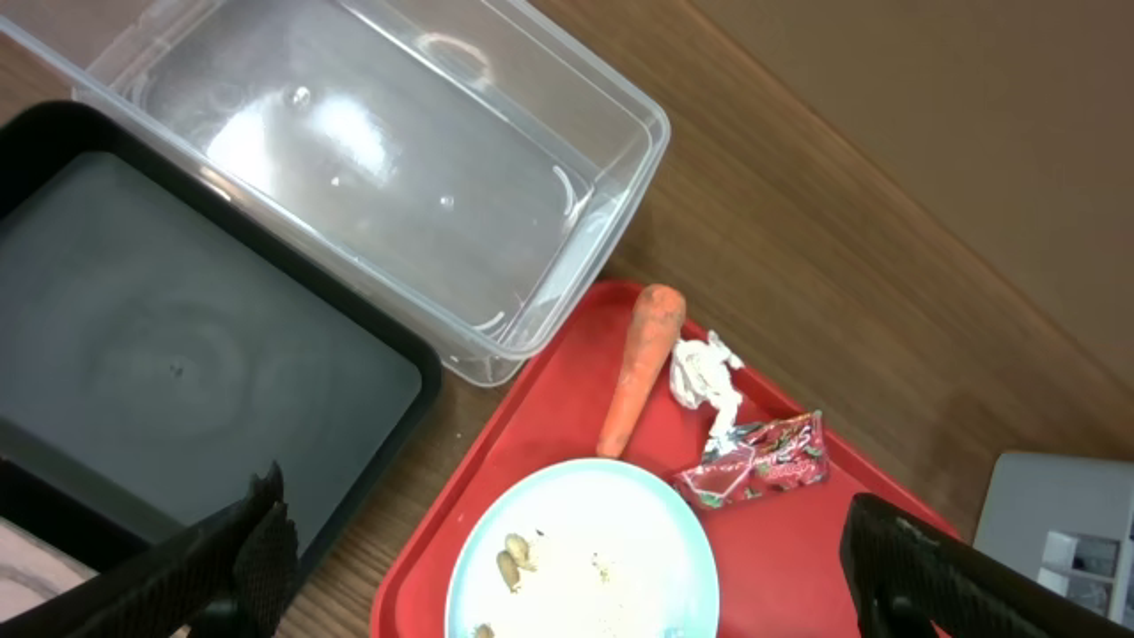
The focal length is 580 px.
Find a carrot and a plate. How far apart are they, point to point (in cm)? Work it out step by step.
Carrot: pixel (660, 307), depth ≈ 39.3 cm
Plate: pixel (592, 502), depth ≈ 38.7 cm
Offset in the image plane ≈ 13.9 cm
Depth offset = 39.3 - 38.7 = 0.6 cm
Straight-line distance = √(offset in the image plane² + depth offset²) = √(13.9² + 0.6²) = 13.9 cm
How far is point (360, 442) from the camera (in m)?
0.359
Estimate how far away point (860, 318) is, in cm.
50.4
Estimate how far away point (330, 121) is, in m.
0.391
